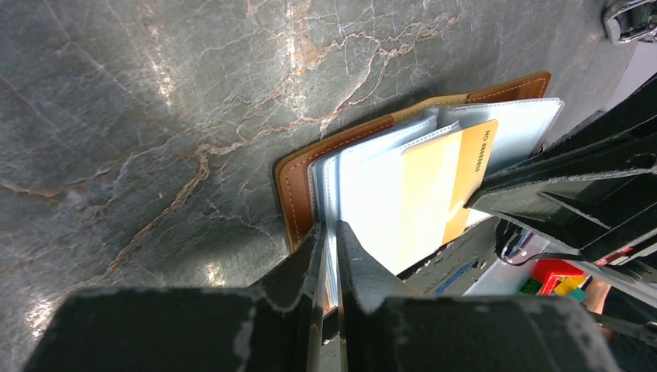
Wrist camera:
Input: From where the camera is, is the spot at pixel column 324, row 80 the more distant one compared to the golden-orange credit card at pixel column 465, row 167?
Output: no
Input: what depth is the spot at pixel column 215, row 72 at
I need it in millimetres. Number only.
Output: 94
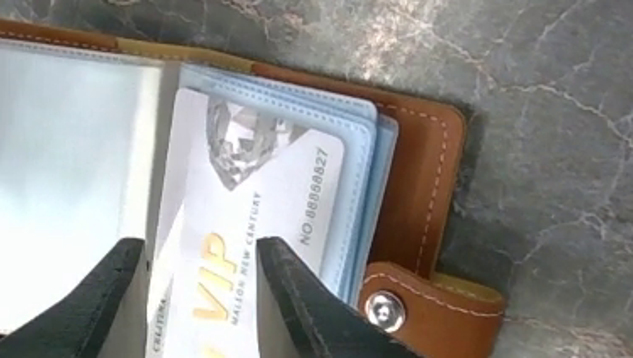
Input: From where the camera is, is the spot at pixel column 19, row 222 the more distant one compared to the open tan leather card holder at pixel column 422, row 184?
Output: yes
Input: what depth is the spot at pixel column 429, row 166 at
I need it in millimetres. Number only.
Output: 174
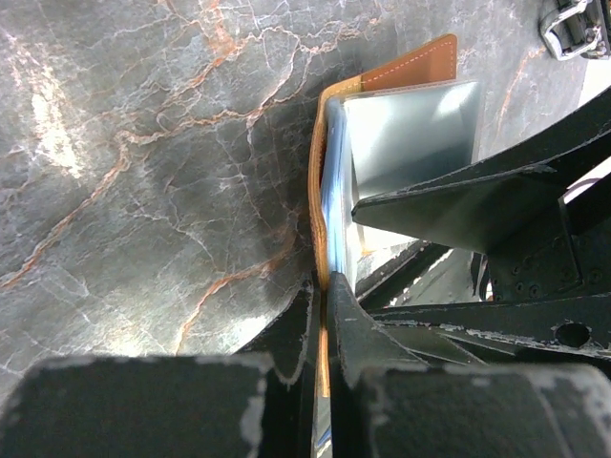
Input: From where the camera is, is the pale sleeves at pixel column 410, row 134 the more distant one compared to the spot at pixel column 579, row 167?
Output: yes
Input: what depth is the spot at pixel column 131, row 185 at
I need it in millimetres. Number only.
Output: 130
